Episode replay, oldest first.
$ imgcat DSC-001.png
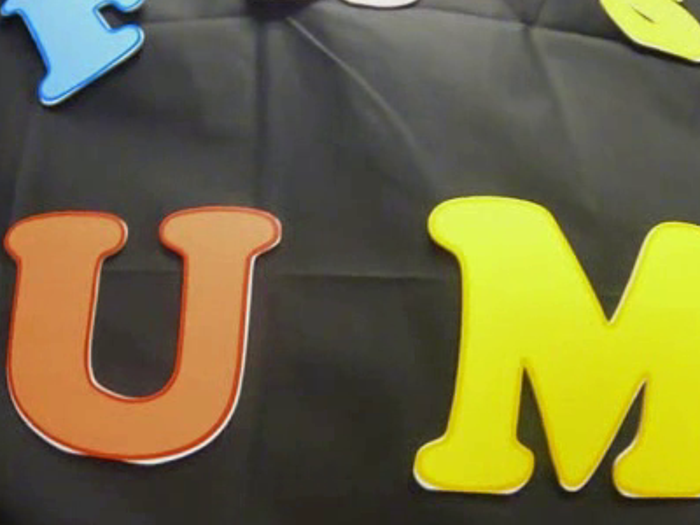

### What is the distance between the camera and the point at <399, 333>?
about 507 millimeters

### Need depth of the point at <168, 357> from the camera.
about 508 millimeters

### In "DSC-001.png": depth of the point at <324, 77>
about 602 millimeters

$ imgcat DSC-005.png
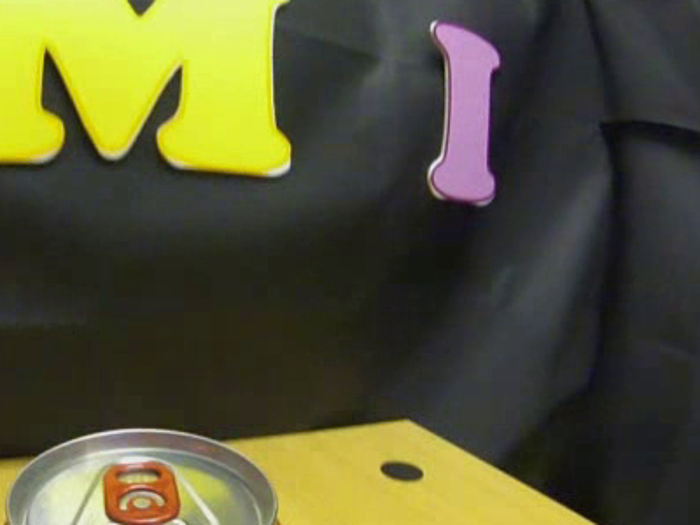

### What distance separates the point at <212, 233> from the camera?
about 544 millimeters

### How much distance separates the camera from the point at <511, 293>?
about 827 millimeters

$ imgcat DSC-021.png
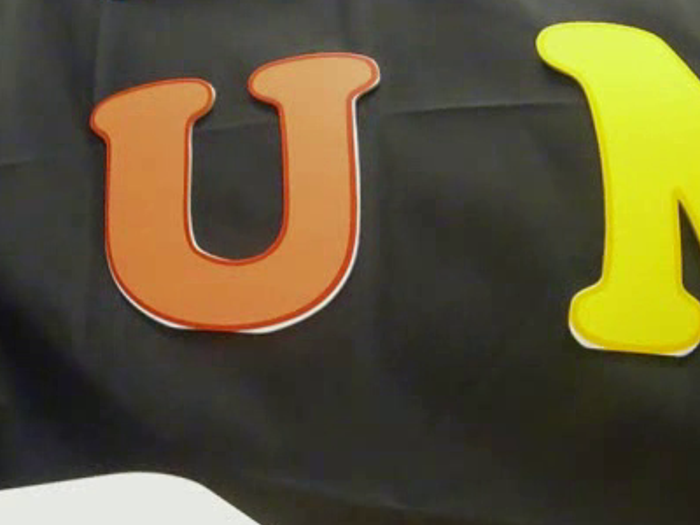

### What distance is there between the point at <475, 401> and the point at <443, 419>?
about 32 millimeters

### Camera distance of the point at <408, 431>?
about 452 millimeters

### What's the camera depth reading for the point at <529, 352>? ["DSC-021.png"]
about 429 millimeters

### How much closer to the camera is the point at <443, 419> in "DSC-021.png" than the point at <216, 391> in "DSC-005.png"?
128 millimeters

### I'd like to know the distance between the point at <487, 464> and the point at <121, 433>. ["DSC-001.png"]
about 355 millimeters

